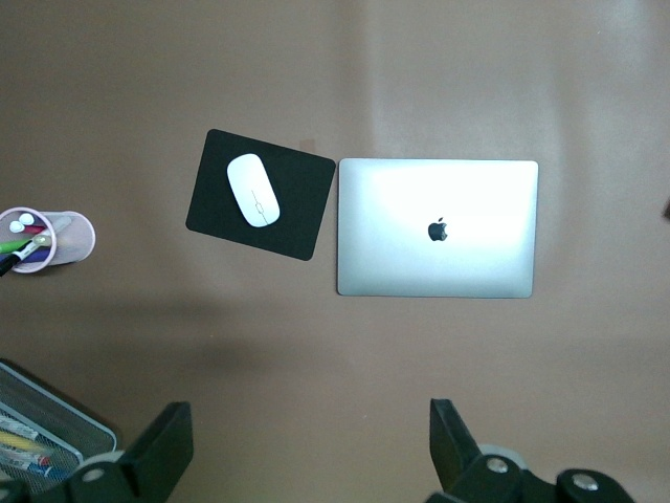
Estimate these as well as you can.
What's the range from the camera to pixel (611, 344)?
Approximately 63.5 centimeters
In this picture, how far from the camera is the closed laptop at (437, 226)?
Approximately 62.5 centimeters
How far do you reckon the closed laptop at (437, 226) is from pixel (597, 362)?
Approximately 33.5 centimeters
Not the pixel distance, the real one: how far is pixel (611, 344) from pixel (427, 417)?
Approximately 31.3 centimeters
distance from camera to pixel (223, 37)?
Approximately 61.8 centimeters
